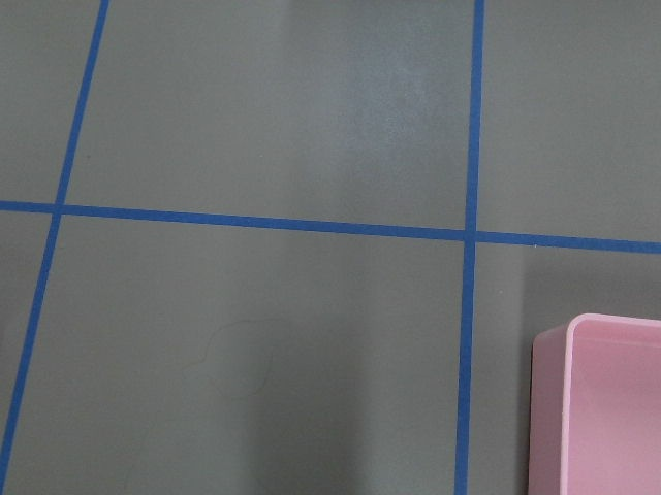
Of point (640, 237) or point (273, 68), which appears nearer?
point (640, 237)

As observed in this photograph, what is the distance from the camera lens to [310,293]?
0.438m

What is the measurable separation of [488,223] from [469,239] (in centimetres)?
2.3

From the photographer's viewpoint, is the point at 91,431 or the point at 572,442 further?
the point at 91,431

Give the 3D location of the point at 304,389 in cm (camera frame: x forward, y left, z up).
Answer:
(42.2, 2.4, -12.7)

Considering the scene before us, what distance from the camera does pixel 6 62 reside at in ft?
1.706

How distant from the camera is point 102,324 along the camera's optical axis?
0.451 m

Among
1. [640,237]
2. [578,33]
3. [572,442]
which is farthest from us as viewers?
[578,33]

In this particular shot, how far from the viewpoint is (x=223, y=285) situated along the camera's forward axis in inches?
17.61

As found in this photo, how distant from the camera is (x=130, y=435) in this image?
0.427 metres

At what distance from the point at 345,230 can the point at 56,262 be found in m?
0.285

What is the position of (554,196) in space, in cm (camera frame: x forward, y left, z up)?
(43.5, -20.2, 4.5)

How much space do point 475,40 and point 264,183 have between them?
252mm

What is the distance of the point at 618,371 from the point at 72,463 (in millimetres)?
481

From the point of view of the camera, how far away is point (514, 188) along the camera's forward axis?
0.440 m

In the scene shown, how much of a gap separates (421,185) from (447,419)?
8.25 inches

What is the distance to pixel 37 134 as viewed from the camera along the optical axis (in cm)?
49.8

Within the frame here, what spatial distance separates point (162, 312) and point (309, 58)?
291 millimetres

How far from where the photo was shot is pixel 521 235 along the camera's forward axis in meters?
0.430

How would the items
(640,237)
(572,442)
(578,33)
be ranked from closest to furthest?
1. (572,442)
2. (640,237)
3. (578,33)

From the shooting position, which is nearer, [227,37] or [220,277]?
[220,277]

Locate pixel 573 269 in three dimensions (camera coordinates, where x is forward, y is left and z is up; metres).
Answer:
(0.420, -0.213, -0.021)

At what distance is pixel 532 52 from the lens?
465 mm
